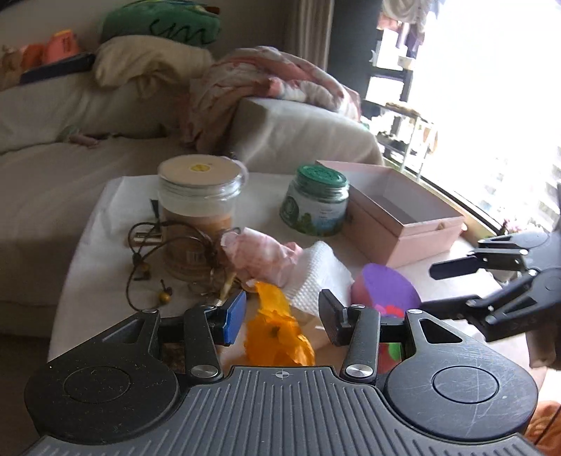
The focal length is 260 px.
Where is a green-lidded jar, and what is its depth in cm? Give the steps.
Location: (316, 202)
Edge pixels: (287, 190), (345, 211)
Size in pixels = √((345 − 287)² + (211 − 190)²) = 62 px
Actual size ≈ 7.6 cm
Depth = focal length × actual size / size in pixels = 260 × 7.6 / 62 = 31.9 cm
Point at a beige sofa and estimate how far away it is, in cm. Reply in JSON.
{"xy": [70, 147], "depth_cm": 62.3}
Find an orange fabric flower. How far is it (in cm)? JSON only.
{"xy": [277, 333], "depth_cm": 14.4}
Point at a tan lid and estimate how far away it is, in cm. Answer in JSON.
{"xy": [198, 169], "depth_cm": 21.0}
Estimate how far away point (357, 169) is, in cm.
45.9
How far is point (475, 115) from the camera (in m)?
1.759
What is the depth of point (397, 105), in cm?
198.4
